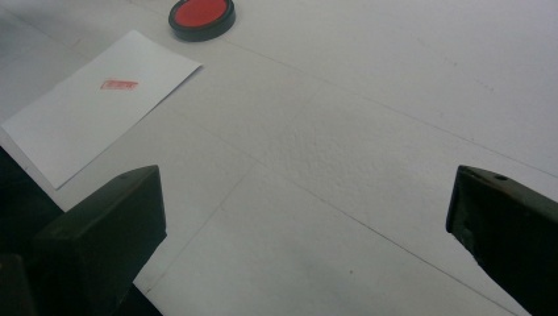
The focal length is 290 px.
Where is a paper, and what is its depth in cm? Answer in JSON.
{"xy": [98, 104], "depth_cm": 25.4}
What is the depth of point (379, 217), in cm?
17.4
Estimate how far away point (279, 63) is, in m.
0.255
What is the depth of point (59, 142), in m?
0.234
